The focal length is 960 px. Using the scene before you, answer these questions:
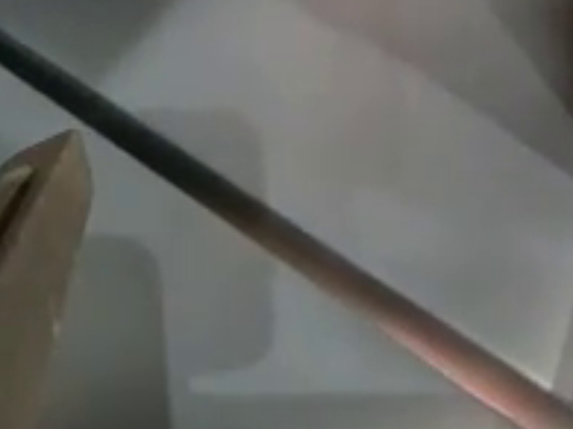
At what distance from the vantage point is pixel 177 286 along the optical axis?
6.51 inches

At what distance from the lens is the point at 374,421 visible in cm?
15.6

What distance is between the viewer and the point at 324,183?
17.2 cm

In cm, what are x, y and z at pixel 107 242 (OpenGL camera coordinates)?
(-3.0, -0.5, -16.9)

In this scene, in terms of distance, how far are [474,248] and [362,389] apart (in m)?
0.031

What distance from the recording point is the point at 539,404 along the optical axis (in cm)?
15.5

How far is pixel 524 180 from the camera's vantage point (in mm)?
170

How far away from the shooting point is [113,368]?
0.160 m

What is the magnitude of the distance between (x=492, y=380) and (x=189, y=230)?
0.057 metres

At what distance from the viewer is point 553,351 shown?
158 mm

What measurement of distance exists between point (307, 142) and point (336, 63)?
0.017 m

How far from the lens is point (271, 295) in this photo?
0.539ft

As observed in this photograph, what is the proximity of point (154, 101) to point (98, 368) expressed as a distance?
49 millimetres

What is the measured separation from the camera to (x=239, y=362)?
160mm

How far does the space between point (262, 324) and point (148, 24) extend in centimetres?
6.1

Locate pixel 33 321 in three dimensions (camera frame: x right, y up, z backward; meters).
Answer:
(-0.027, -0.012, -0.111)

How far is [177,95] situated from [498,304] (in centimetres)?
6.8

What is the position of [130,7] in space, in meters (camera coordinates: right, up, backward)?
(-0.028, 0.038, -0.186)
